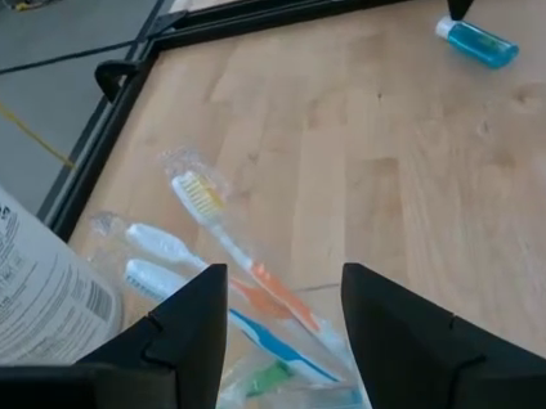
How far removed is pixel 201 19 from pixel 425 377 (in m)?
0.696

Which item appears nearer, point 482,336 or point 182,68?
point 482,336

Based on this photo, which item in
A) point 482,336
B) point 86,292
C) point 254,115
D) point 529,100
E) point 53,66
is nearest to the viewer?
point 482,336

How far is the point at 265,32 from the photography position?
1.985 feet

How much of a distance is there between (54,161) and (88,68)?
88.1 cm

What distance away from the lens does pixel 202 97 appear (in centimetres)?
54.4

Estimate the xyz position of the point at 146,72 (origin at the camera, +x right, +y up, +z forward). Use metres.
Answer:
(-0.191, 0.198, 0.613)

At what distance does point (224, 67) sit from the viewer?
0.575 metres

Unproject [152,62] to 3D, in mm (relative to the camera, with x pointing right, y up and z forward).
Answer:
(-186, 219, 631)

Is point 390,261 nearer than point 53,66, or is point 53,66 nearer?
point 390,261

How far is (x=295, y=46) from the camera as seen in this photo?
56.0 cm

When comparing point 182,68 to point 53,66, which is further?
point 53,66

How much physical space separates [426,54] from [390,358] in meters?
0.469

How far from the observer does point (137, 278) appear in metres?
0.187

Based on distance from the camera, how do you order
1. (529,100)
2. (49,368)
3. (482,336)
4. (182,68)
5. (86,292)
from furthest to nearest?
(182,68), (529,100), (86,292), (482,336), (49,368)

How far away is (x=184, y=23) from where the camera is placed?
2.209ft

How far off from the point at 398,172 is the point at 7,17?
14.900ft

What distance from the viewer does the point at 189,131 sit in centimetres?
50.6

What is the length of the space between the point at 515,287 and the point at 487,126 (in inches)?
6.37

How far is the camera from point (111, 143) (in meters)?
0.528

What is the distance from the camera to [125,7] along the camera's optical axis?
3.073 meters

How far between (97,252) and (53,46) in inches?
126.07

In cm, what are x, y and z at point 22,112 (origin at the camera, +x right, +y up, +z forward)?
(-157.9, 58.0, 251.1)
